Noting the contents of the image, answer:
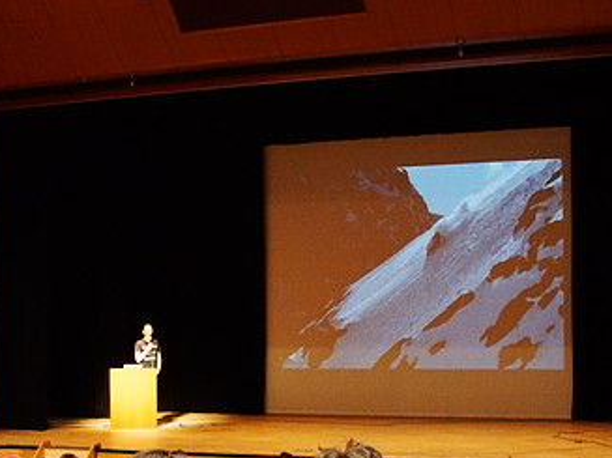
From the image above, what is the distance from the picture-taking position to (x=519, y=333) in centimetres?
1166

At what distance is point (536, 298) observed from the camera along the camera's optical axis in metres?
11.6

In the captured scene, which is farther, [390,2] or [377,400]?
[377,400]

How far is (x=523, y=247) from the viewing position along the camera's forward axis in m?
11.7

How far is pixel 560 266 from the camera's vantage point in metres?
11.6

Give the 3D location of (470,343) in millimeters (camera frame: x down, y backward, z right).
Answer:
(1461, -11813, 2108)

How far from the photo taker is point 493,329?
11.7m

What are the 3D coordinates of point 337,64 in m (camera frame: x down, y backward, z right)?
(-1.79, -10.49, 0.36)

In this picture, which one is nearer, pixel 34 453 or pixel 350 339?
pixel 34 453

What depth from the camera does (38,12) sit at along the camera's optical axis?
10424 mm

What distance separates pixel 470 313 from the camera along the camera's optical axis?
38.8ft

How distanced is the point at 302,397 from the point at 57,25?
564 centimetres

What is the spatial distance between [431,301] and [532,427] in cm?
208

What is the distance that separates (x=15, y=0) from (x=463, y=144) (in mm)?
5529

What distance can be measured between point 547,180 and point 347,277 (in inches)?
113

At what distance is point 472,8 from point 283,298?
16.6 feet

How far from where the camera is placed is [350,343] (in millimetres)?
12365

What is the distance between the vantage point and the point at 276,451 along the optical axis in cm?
924

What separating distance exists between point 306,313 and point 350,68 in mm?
3666

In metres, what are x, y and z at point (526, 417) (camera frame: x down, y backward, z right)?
(2.40, -11.61, 2.80)

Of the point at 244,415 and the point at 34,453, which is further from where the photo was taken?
the point at 244,415
